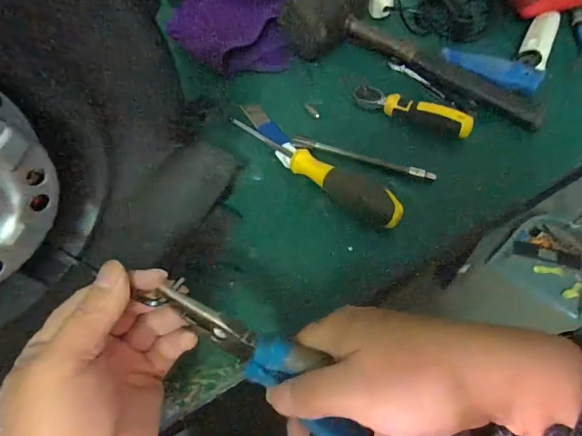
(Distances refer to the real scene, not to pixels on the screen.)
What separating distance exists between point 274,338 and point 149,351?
87mm

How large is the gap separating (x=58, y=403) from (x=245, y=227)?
0.595 feet

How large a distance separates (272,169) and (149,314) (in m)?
0.176

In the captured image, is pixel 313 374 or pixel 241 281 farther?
pixel 241 281

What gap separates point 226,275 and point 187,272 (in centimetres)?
3.0

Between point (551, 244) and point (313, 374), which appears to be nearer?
point (313, 374)

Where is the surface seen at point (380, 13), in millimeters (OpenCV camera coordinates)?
(110, -250, 450)

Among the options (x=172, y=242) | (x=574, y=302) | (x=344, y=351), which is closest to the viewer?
(x=344, y=351)

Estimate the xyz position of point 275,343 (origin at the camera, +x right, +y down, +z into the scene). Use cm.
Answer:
(-0.8, 6.8, 20.3)

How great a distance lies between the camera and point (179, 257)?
0.305 m

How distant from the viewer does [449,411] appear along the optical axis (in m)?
0.147

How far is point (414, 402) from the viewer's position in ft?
0.500

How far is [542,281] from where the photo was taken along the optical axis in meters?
1.051

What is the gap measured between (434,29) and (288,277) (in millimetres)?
357

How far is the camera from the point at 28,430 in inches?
6.90

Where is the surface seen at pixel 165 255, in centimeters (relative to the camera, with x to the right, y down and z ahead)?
(-9.5, 2.9, 30.1)

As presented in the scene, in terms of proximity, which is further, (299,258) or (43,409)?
(299,258)

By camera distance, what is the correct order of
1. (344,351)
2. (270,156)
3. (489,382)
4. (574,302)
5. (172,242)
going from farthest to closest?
(574,302)
(270,156)
(172,242)
(344,351)
(489,382)

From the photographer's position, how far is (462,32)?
1.441ft

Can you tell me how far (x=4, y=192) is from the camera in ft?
0.648

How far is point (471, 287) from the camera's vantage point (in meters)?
1.037

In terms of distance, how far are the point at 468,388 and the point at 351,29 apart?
378 mm

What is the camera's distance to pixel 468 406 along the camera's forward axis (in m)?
0.145
